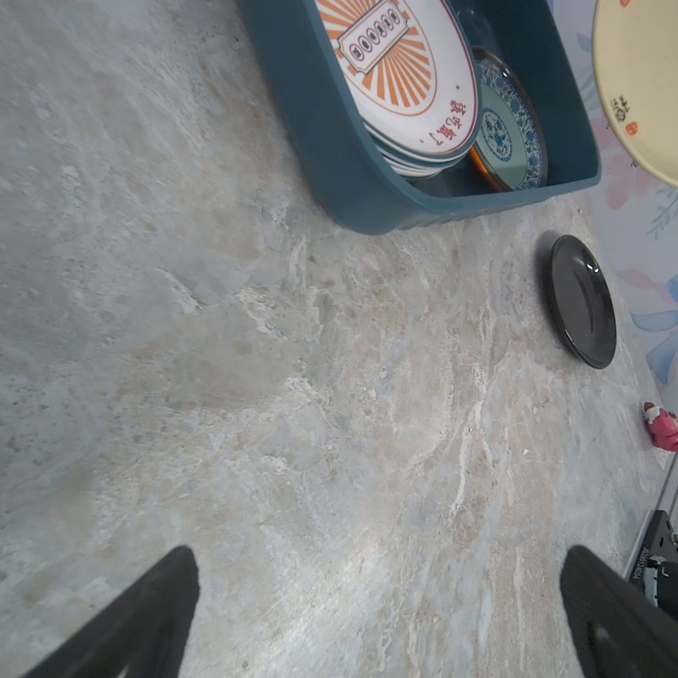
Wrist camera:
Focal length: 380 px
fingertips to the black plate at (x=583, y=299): 17.6 in
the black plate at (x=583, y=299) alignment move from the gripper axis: right: 9.4 in and down: 2.8 in
